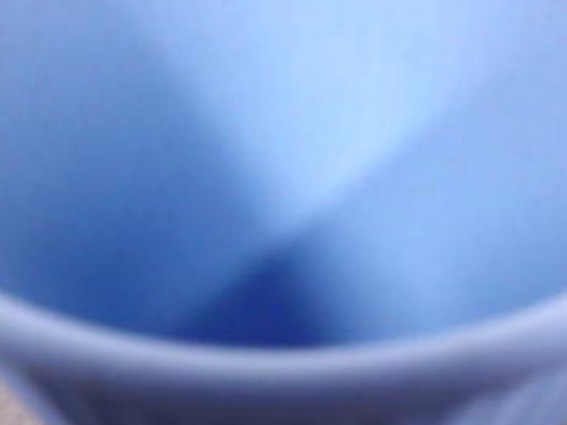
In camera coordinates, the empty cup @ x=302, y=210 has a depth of 0.113 m.
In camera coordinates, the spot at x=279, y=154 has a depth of 0.106 m.
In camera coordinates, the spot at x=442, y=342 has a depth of 0.039 m.
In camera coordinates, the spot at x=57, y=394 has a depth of 0.044 m.
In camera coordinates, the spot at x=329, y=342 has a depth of 0.127 m.
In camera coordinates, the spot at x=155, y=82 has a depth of 0.093 m.
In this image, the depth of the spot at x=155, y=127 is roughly 0.096 m.
